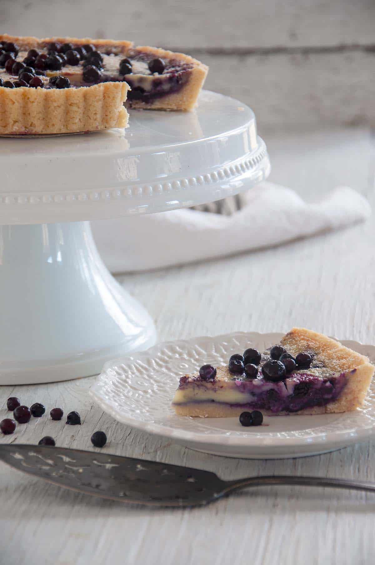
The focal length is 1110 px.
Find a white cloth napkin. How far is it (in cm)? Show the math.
Position in the image: (220, 229)
Edges: (98, 247), (367, 202)
Span in pixels = sqrt((367 - 98)^2 + (247 - 202)^2) = 273 px
Real span: about 24.0 cm
Distance from the camera = focal length * real span / span in pixels = 1110 * 24.0 / 273 = 97.6 cm
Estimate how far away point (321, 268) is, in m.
0.96
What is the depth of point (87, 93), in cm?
72.1
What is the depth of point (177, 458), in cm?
67.1
